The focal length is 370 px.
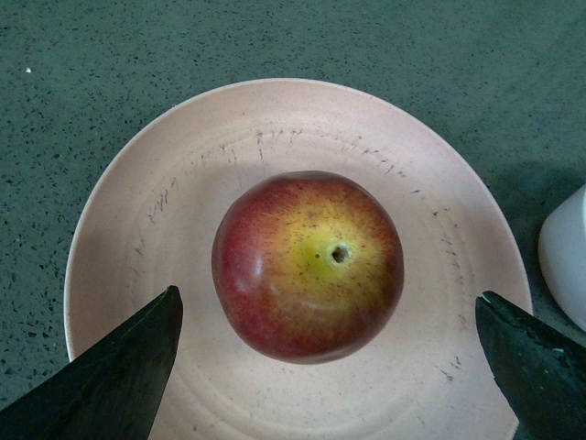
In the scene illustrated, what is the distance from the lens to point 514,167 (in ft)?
0.882

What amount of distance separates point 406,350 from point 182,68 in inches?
8.56

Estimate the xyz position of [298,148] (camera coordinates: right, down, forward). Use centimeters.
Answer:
(0.4, -4.6, 22.2)

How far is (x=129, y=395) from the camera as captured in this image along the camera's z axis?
0.250ft

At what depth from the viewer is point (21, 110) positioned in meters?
0.200

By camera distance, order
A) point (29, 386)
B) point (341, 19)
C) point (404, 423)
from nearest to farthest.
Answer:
point (29, 386) → point (404, 423) → point (341, 19)

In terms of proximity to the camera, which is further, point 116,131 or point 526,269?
point 526,269

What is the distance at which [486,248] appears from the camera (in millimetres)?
206

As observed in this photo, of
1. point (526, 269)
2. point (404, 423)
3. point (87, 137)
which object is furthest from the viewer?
point (526, 269)

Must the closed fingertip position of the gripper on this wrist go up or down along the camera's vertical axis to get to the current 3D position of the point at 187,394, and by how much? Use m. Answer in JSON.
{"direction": "down", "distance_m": 0.052}

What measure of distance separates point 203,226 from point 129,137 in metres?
0.071

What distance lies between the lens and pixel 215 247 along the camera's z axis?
14.7 centimetres

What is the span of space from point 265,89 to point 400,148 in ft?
0.298

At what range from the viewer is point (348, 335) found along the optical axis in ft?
0.399

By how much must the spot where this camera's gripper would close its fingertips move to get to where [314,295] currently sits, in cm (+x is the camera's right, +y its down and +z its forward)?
(-0.2, 0.1, 1.7)

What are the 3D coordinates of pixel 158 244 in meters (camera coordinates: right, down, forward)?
(-0.066, 0.009, 0.179)

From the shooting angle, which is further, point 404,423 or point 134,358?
point 404,423

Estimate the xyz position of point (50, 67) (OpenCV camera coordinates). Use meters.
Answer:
(-0.144, -0.094, 0.216)

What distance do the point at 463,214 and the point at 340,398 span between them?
0.415 feet

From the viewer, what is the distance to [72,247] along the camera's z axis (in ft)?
0.495

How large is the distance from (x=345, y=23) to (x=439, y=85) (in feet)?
0.300

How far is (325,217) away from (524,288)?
13.0cm

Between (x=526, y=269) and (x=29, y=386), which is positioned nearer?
(x=29, y=386)

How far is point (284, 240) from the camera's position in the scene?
4.84 inches

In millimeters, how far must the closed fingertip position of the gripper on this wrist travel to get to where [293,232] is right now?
31

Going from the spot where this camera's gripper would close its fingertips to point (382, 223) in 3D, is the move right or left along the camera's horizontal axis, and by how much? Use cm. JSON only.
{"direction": "right", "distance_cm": 2.4}

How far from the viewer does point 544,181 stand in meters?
0.269
